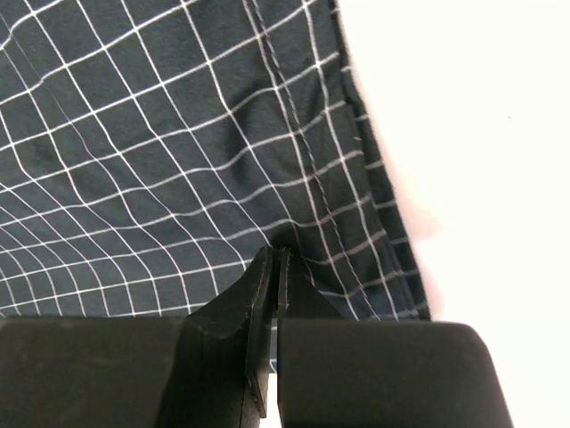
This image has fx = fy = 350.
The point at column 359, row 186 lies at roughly 11.7 cm from the camera.
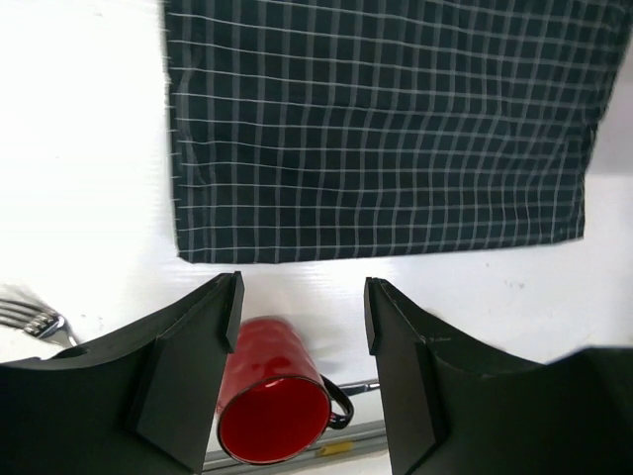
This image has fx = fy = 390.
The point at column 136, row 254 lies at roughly 30.1 cm from the camera.
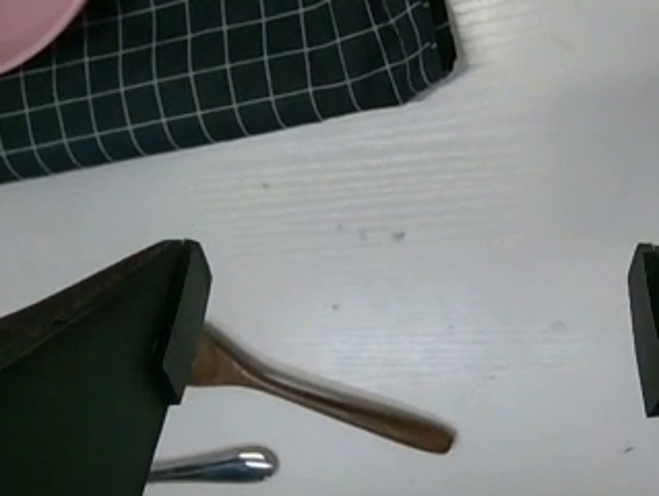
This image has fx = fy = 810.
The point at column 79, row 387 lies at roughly 11.4 cm from the camera.
